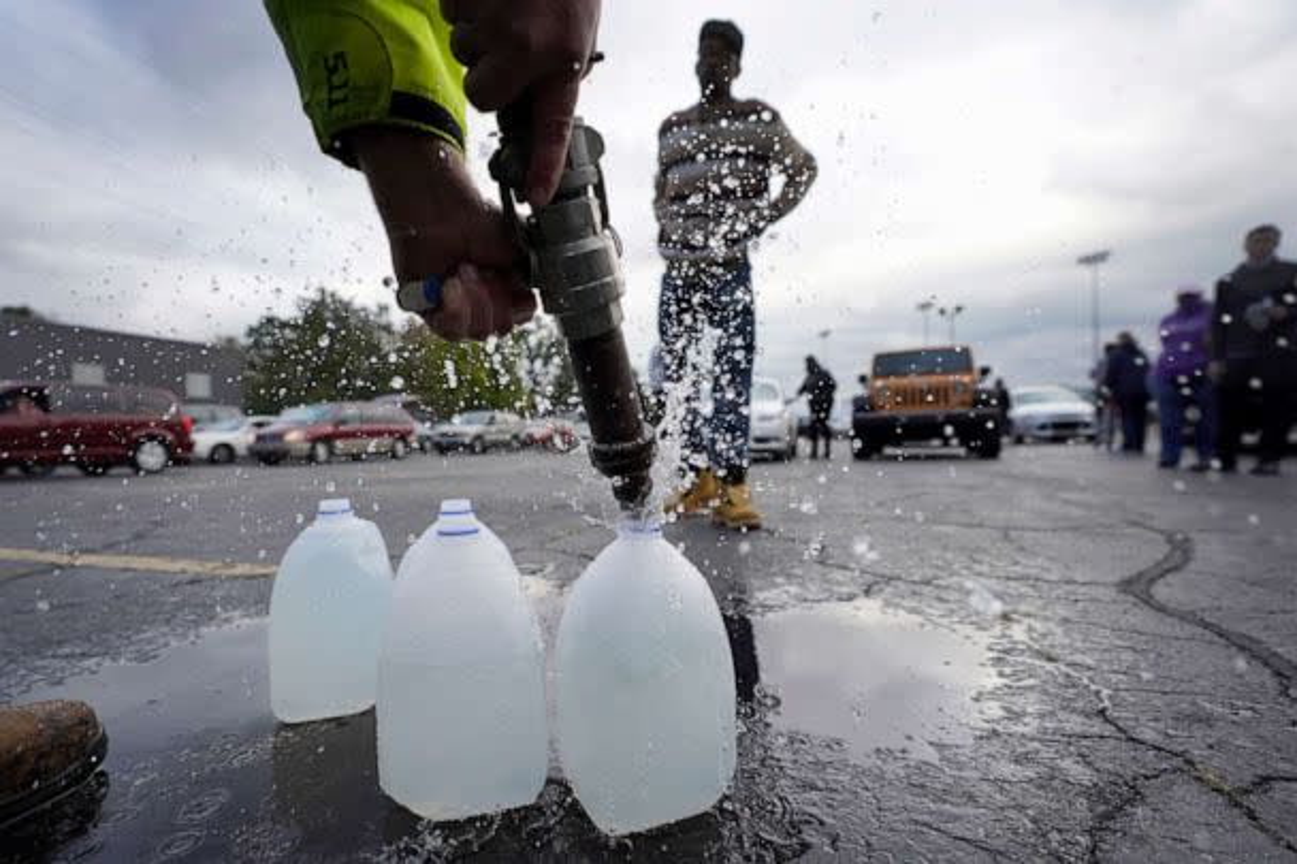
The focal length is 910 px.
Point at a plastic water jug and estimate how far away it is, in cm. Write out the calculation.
Location: (645, 688)
Endpoints: (638, 523), (649, 826)
Size in pixels = √((649 − 638)² + (826 − 523)²) = 303 px
Actual size ≈ 24.7 cm
Depth = focal length × actual size / size in pixels = 910 × 24.7 / 303 = 74.2 cm
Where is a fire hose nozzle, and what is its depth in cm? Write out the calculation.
Location: (585, 299)
Endpoints: (508, 112), (641, 508)
Size in pixels = √((641 − 508)² + (508 − 112)²) = 418 px
Actual size ≈ 36.0 cm
Depth = focal length × actual size / size in pixels = 910 × 36.0 / 418 = 78.4 cm
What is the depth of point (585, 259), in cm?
76.6
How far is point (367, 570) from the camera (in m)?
0.935
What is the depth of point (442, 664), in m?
0.748
